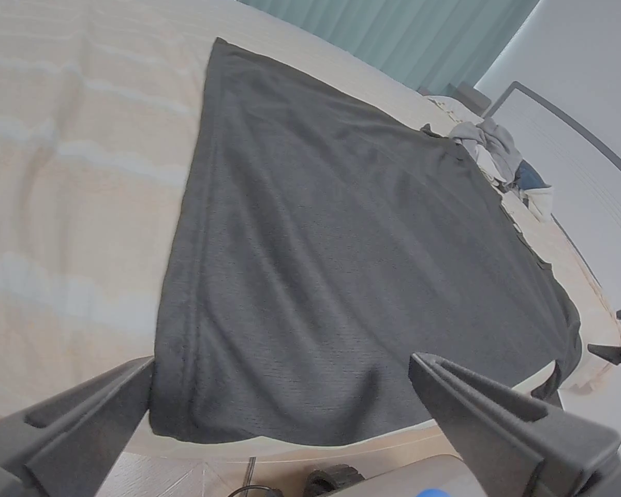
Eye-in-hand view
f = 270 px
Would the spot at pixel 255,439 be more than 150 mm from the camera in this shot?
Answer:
No
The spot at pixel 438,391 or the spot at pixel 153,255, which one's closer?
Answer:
Pretty sure it's the spot at pixel 438,391.
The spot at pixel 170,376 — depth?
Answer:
84 mm.
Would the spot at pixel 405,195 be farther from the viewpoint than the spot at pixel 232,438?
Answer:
Yes
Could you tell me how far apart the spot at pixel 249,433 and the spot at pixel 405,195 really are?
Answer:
The distance is about 218 mm.
